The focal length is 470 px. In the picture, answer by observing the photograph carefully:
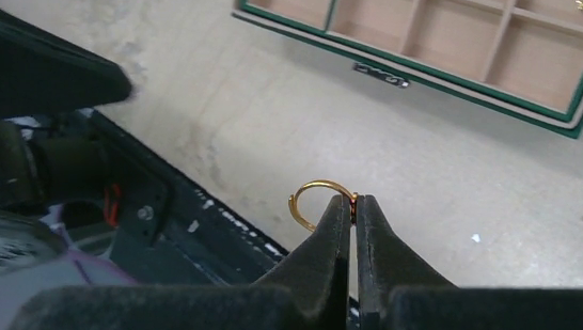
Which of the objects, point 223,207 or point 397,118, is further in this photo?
point 223,207

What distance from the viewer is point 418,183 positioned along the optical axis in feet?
1.052

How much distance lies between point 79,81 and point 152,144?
0.968 feet

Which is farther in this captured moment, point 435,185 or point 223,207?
point 223,207

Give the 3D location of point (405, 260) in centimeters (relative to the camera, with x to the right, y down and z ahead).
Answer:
(2.2, 1.9, 8.9)

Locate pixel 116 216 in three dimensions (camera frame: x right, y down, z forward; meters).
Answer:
(-0.169, 0.050, 0.487)

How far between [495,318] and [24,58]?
17.8 cm

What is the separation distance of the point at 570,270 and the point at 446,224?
8.4 centimetres

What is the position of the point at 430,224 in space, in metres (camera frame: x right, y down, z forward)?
(0.099, 0.042, 0.320)

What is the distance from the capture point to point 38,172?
0.425 m

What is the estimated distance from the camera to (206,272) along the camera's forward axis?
0.436 metres

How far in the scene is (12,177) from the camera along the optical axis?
38.7 cm

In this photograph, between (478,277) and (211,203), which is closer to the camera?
(478,277)

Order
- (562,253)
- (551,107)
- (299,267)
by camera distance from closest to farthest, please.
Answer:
1. (299,267)
2. (551,107)
3. (562,253)

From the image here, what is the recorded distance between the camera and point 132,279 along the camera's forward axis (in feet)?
1.624

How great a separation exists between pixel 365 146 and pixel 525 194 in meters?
0.117

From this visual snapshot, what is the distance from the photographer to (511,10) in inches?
8.73

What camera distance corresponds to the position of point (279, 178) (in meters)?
0.387

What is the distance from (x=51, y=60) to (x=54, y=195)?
0.305 meters

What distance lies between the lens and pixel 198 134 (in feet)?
1.407

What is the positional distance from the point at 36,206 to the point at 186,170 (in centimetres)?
11.9

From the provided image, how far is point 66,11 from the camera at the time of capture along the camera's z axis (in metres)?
0.506

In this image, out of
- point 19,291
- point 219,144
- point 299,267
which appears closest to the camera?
point 299,267
